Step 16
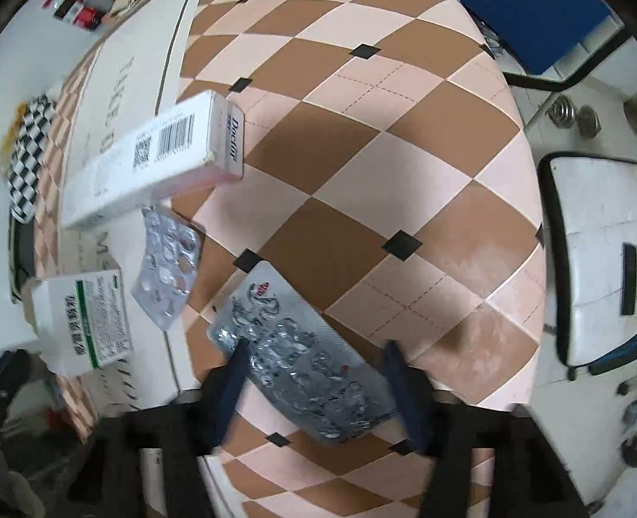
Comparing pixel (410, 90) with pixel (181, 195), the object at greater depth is pixel (181, 195).
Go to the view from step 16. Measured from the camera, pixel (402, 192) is 12.8 centimetres away.
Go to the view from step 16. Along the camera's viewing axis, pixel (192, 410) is 6.2 centimetres out.
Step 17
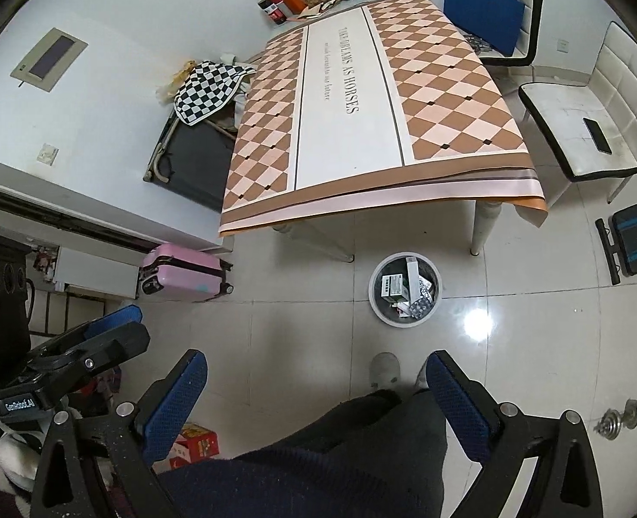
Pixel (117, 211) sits 95.7 centimetres from the camera.
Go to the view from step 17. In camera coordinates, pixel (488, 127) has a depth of 35.6 centimetres.
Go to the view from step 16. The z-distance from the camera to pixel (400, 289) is 13.1 centimetres.
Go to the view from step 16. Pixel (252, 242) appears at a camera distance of 15.2 centimetres.
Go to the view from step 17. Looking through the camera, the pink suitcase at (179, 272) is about 119.9 centimetres away.
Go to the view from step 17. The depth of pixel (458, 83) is 39.9 centimetres.
